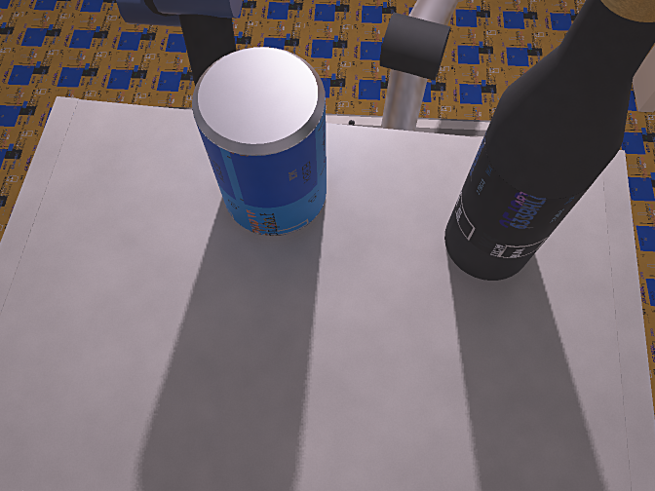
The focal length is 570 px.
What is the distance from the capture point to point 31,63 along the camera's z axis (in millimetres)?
2027

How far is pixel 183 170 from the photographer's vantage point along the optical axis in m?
0.422

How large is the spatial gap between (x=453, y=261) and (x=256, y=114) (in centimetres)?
17.1

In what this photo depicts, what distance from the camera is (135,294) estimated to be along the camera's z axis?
38.3cm

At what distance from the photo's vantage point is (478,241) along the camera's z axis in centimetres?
34.5

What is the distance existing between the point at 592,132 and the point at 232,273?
0.239 meters

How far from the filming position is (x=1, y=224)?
176.9 cm

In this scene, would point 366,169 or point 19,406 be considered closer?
point 19,406

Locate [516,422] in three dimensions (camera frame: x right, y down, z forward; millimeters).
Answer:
(115, 108, 348)

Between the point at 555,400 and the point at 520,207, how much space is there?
0.137m

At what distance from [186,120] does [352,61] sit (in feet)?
5.539

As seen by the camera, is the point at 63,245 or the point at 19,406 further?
the point at 63,245

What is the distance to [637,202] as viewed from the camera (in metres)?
1.788

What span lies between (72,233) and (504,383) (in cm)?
30.8

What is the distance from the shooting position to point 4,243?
0.399m

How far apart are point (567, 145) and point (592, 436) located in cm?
19.4

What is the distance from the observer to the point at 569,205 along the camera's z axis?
29.3cm

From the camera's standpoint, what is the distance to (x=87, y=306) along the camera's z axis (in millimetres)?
380

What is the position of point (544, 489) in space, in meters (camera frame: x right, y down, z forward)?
(0.127, 0.143, 0.333)

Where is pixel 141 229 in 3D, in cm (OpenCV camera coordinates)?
(-13.1, -1.1, 40.3)
